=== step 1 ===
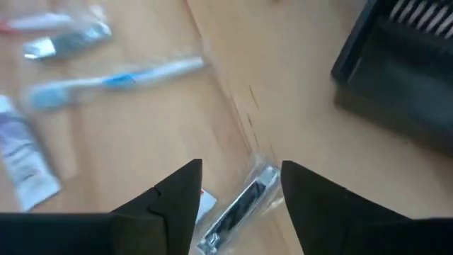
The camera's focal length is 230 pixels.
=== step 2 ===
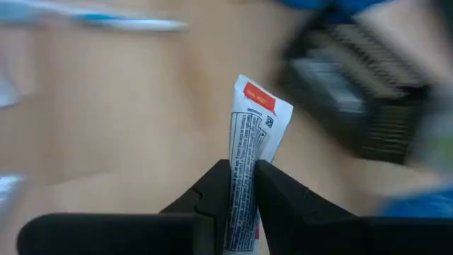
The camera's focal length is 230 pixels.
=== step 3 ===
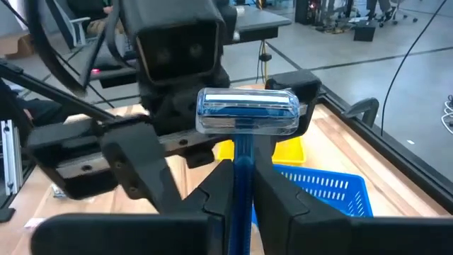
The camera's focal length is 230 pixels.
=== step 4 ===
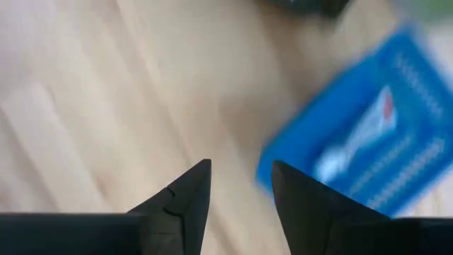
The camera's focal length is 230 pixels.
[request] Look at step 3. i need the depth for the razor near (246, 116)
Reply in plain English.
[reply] Approximately 92 mm.
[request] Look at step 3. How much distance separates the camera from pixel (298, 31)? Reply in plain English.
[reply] 4199 mm from the camera.
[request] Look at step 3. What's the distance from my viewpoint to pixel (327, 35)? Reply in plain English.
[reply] I'd say 3919 mm.
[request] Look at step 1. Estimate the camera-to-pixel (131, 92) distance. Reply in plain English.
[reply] I'd estimate 204 mm.
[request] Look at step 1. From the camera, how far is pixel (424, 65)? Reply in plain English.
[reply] About 172 mm from the camera.
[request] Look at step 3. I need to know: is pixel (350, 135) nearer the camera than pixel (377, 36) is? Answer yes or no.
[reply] Yes
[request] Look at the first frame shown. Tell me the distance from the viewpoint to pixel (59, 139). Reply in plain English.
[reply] 202 mm.
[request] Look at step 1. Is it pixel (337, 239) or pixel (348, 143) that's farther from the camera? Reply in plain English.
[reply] Pixel (348, 143), it's more distant.
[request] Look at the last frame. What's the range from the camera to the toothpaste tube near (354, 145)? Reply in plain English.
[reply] It's roughly 210 mm from the lens.
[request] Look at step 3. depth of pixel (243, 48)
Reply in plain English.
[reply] Looks like 3360 mm.
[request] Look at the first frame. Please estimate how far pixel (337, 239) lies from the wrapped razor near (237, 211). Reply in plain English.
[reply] Just about 111 mm.
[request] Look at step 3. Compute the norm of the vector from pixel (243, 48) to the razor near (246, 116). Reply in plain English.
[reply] Estimated: 3486 mm.
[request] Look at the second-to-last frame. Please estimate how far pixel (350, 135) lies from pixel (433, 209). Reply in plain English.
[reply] The distance is about 195 mm.
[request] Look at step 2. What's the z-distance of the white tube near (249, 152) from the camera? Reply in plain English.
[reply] About 101 mm.
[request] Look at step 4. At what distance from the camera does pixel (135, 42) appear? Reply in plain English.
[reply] Roughly 204 mm.
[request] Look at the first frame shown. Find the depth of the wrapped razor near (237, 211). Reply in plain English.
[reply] It's about 167 mm away.
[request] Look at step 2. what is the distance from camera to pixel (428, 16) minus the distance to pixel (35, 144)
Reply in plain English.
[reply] The gap is 172 mm.
